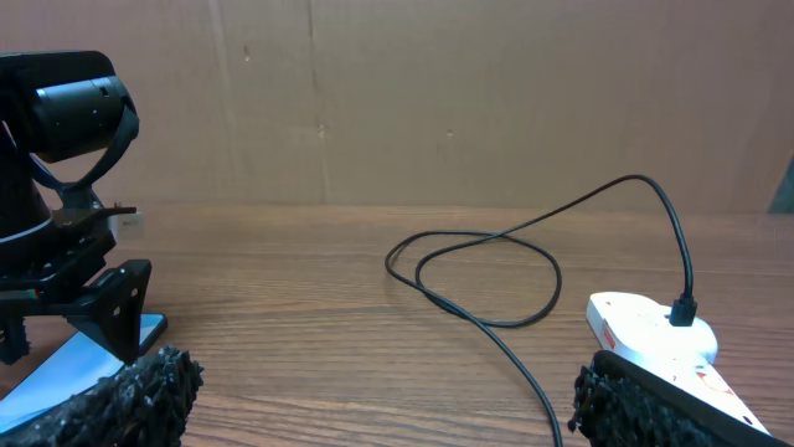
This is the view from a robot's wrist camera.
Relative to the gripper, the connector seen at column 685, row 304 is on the right.
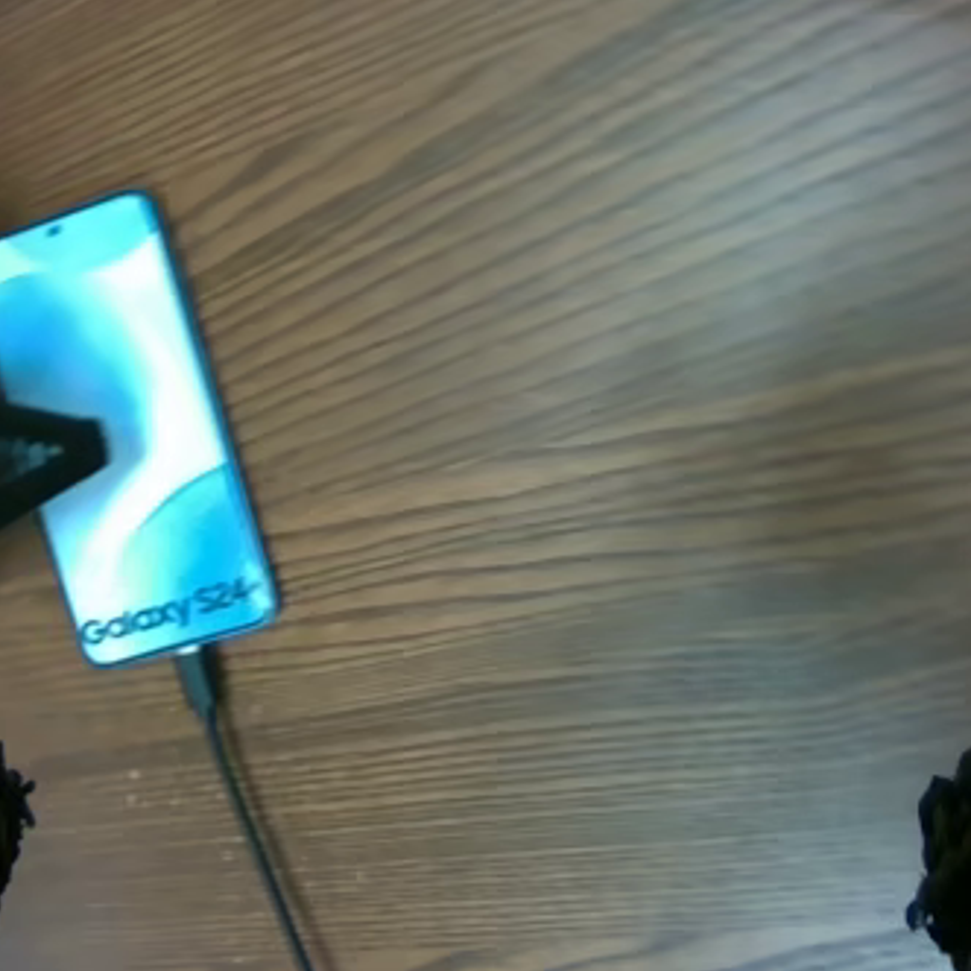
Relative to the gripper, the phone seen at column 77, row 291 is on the left.
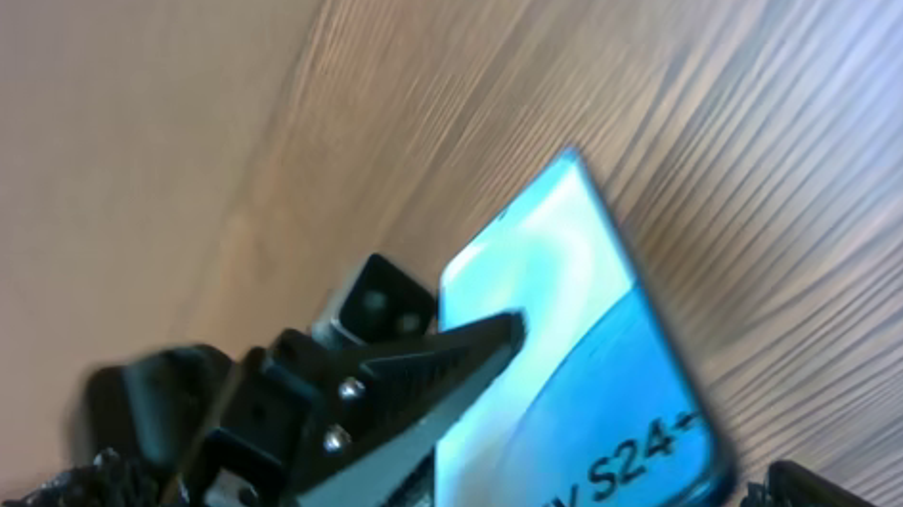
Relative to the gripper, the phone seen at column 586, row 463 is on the right.
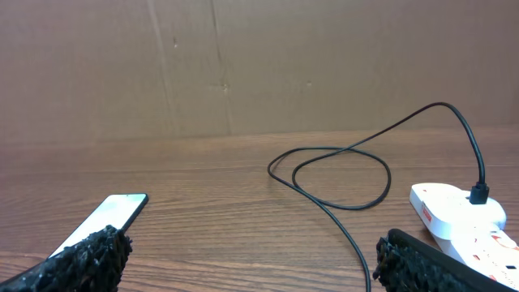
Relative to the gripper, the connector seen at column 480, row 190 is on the right.
